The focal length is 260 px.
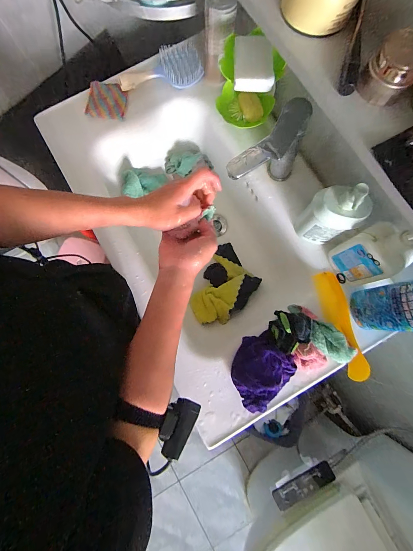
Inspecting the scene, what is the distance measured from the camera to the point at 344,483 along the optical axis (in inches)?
32.33

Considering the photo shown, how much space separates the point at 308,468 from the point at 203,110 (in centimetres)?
103.5

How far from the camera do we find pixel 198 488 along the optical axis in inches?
46.72

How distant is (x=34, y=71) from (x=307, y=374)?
0.988 m

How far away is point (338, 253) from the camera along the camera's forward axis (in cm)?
48.0

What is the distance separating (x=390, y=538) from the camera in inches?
31.80

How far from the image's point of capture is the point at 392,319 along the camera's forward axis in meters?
0.413

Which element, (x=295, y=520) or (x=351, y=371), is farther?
(x=295, y=520)

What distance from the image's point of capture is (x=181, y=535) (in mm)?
1112

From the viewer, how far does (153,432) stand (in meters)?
0.311

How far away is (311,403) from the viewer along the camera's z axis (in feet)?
3.732

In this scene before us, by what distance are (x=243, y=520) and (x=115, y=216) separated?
4.603 feet

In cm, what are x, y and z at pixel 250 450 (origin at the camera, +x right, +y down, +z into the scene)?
(19.2, 78.3, 118.3)

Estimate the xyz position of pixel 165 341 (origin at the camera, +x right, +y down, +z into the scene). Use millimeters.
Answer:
(-55, 89, 349)

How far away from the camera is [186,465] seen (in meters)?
1.164

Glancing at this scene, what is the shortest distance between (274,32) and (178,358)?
1.682ft

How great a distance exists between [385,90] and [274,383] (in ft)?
1.374

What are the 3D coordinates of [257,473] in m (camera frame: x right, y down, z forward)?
(0.212, 0.840, 1.125)

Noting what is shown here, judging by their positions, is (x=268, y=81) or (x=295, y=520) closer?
(x=268, y=81)

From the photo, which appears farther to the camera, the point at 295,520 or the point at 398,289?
the point at 295,520

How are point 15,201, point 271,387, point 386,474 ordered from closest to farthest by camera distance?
1. point 15,201
2. point 271,387
3. point 386,474

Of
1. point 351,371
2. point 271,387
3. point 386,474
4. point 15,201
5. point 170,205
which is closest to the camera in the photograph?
point 15,201

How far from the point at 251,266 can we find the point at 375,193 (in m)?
0.280
